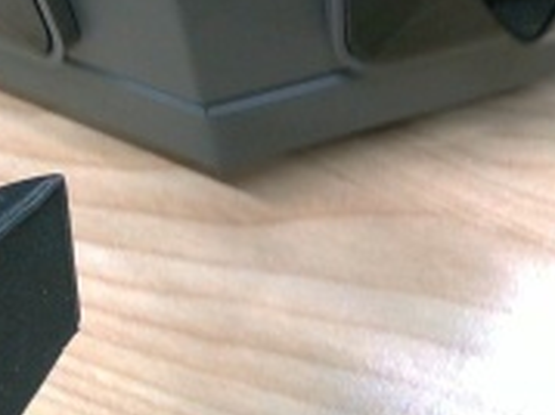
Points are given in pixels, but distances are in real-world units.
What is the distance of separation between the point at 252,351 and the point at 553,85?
0.377 ft

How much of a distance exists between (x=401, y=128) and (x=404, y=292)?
50 millimetres

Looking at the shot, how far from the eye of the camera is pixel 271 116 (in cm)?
15.1

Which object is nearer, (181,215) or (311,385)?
(311,385)

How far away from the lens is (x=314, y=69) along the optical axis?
144 millimetres

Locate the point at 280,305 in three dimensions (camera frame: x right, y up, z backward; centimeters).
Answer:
(0.1, -2.3, -16.3)

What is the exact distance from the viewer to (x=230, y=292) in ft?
0.545

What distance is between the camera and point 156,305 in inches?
6.55

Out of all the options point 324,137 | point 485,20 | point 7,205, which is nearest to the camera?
point 7,205

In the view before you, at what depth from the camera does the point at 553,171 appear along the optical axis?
0.175 meters

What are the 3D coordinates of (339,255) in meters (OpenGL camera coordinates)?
(0.016, -0.012, -0.168)

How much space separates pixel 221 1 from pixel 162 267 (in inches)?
2.93

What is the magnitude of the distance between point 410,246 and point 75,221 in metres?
0.088

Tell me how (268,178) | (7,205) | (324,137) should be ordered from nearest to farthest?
1. (7,205)
2. (324,137)
3. (268,178)

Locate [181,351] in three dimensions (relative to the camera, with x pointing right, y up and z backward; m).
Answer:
(-0.022, -0.033, -0.159)

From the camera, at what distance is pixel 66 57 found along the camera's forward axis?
156 mm

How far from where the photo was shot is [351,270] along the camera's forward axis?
166 millimetres

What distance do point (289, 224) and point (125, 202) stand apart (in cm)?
4.5

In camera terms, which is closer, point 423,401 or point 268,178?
point 423,401

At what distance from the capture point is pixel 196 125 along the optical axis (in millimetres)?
150

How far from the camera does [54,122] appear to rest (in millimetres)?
201

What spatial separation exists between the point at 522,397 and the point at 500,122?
77mm

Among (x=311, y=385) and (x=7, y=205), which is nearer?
(x=7, y=205)
